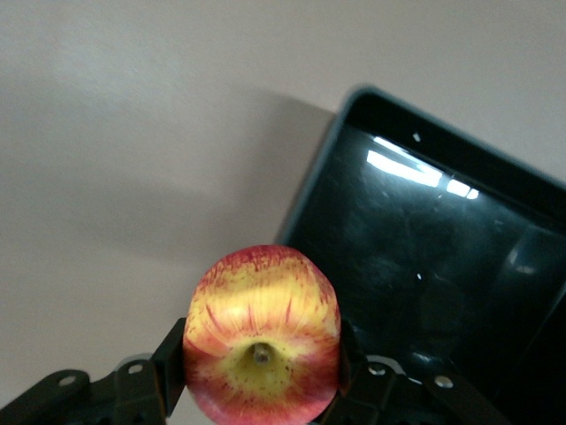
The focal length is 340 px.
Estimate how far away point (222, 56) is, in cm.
29.9
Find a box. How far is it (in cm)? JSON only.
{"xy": [424, 258], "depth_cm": 34.3}
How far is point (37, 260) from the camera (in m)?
0.332
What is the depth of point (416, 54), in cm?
30.4
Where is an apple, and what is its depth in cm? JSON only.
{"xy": [261, 333], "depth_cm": 12.3}
